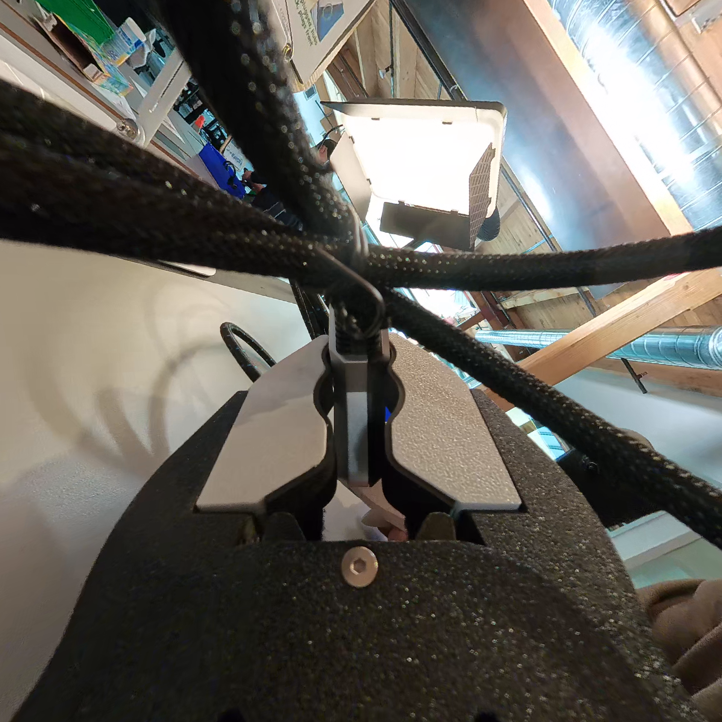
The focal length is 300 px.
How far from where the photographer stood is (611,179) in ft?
6.092

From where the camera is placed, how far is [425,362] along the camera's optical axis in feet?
0.348

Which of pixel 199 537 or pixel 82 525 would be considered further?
pixel 82 525

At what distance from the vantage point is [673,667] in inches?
8.98

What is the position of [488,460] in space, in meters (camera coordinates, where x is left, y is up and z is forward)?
(-0.030, -0.024, 0.072)

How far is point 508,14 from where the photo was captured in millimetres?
1902

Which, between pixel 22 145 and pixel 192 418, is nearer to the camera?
pixel 22 145

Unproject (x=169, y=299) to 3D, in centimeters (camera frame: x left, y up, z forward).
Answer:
(12.8, 4.1, 20.3)

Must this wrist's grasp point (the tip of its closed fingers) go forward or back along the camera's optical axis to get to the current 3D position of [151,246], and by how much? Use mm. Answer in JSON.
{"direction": "back", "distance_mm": 102}

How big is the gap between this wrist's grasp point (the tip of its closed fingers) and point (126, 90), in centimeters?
204.8

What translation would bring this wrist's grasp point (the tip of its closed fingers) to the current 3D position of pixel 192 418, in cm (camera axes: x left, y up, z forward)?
(9.0, -4.1, 1.8)

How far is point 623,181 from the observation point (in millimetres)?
1839

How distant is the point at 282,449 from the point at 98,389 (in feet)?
0.340

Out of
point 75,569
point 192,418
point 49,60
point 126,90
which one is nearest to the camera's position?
point 75,569

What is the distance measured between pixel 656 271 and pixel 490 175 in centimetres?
53.5

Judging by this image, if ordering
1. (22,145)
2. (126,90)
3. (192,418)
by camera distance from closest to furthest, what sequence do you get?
(22,145), (192,418), (126,90)

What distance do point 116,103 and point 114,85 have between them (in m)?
0.083

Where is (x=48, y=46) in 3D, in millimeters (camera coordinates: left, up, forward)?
(1096, 1103, 1062)

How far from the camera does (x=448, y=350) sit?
0.216 ft

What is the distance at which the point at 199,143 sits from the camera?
7.314 feet

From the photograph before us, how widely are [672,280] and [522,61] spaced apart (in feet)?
5.361

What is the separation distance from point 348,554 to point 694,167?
81.33 inches

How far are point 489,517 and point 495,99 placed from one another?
2.720m

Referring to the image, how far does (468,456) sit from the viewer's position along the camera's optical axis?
0.073 meters

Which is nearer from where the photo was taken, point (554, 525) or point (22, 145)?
point (22, 145)

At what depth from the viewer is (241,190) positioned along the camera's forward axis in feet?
7.123

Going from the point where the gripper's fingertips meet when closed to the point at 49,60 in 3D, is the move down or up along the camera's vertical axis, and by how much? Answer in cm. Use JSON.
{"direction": "up", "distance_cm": 100.6}
